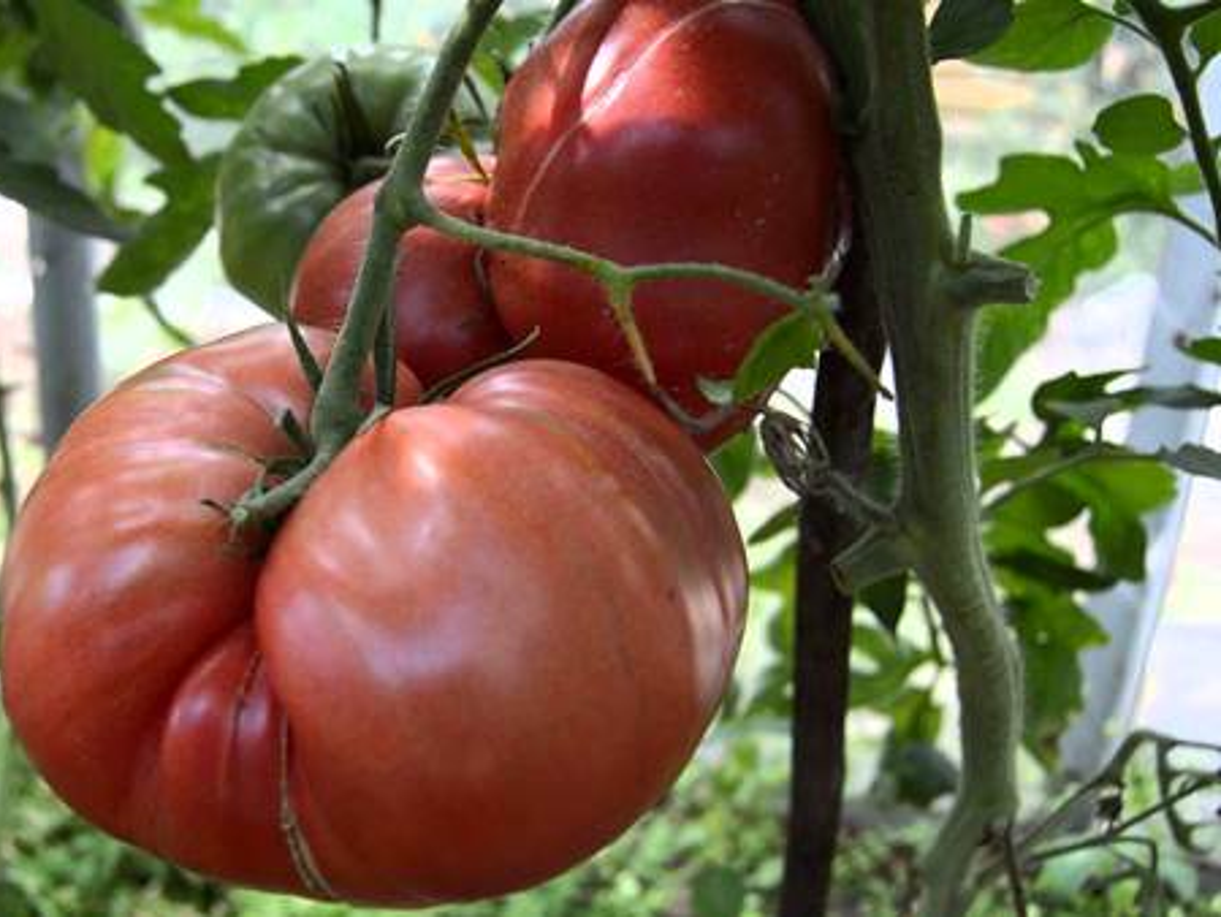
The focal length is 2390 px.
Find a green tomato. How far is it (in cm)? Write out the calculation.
Position in the image: (307, 161)
Opposite edges: (226, 275), (386, 50)
Size in the image = sqrt((386 - 226)^2 + (275 - 50)^2) = 276 px
Real size: about 6.4 cm
Depth = focal length * real size / size in the image = 2390 * 6.4 / 276 = 55.4 cm
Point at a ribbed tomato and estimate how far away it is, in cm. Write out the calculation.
Position in the image: (370, 628)
Opposite edges: (6, 638), (739, 617)
Size in the image = sqrt((739 - 6)^2 + (638 - 617)^2) = 733 px
Real size: about 12.0 cm
Depth = focal length * real size / size in the image = 2390 * 12.0 / 733 = 39.1 cm
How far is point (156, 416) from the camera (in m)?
0.42
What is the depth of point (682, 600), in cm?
39.0
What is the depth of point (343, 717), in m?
0.38
